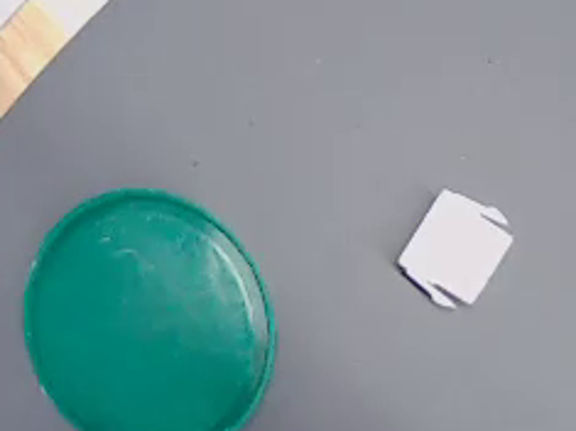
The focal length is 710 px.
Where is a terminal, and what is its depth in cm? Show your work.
Pixel: (454, 251)
Endpoints: (426, 294), (483, 206)
Size in the image = sqrt((483 - 426)**2 + (294 - 206)**2) = 105 px
True size ~ 3.0 cm
Distance = focal length * true size / size in the image = 710 * 3.0 / 105 = 20.3 cm
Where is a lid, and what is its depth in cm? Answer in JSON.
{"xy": [148, 324], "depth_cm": 19.9}
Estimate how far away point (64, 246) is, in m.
0.204
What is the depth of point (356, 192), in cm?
21.0
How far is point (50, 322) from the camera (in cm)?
19.8
